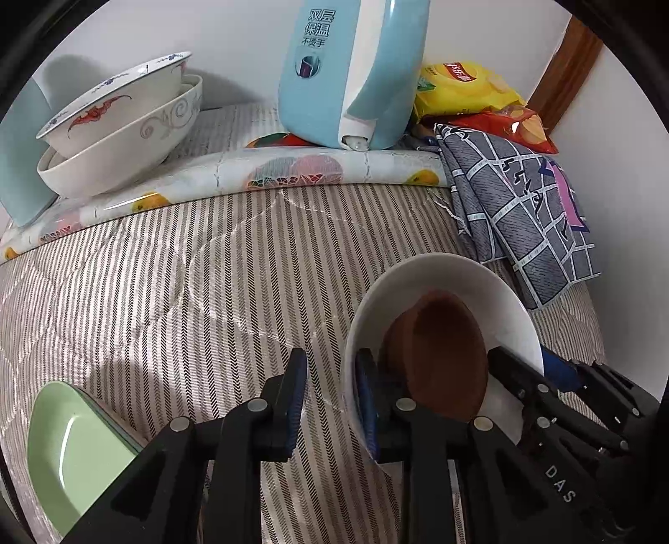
Could you estimate how far the blue kettle seen at 346,71 is from the camera? Measure in millimeters. Just the number.

151

What depth would a depth sensor at the camera report for the spot at 419,221? Measure in millimeters. Just the number.

215

Is the spot at 164,314 more in the foreground than the spot at 167,216?

yep

Depth check: is the spot at 450,102 in front of the spot at 343,443 from the camera's point of view?

nope

which is nearer, the spot at 242,363 or the spot at 434,105

spot at 242,363

